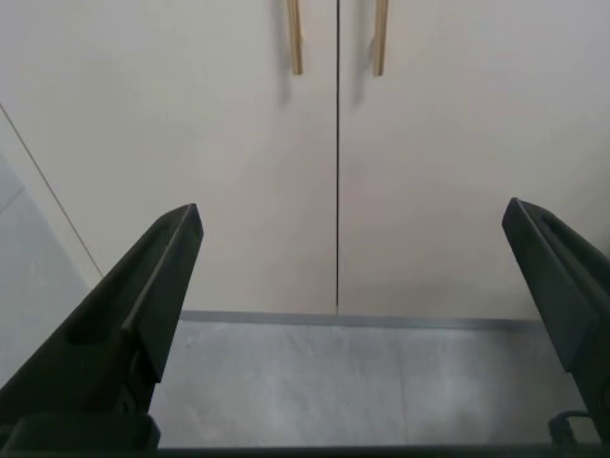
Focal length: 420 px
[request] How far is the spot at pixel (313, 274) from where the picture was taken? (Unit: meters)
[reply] 0.697
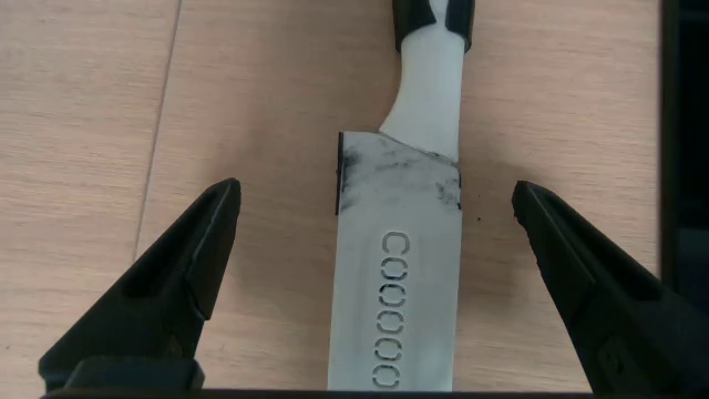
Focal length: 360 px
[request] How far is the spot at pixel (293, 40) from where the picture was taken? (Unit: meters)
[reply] 0.165
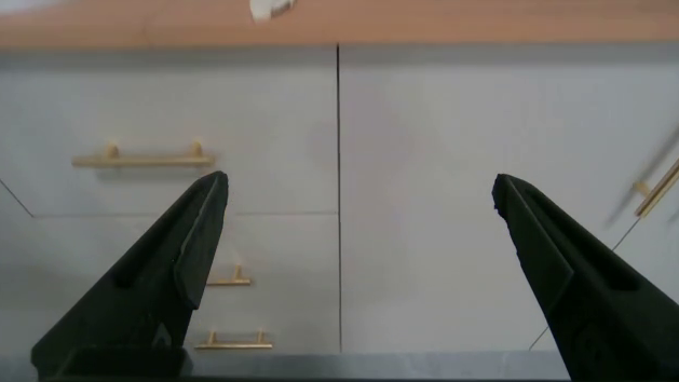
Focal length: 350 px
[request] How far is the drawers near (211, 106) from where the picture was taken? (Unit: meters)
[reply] 0.329
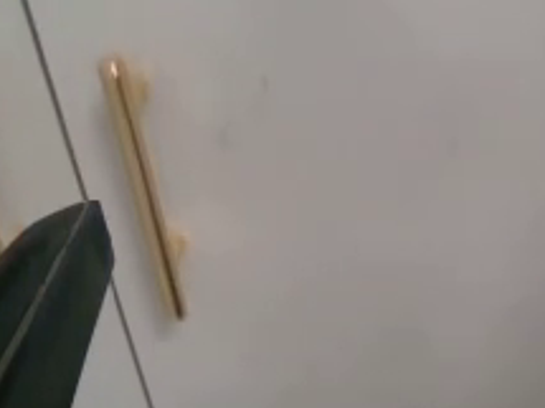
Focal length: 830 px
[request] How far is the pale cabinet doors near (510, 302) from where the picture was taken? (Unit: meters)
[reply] 0.436
